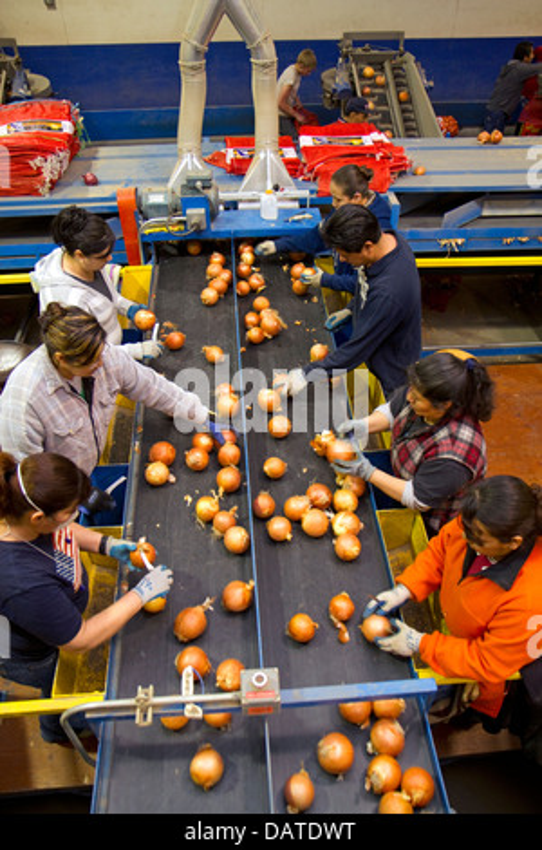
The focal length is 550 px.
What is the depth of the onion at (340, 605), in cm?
240.2
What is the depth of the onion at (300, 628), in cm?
232.6
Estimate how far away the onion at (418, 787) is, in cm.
199.0
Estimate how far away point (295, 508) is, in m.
2.75
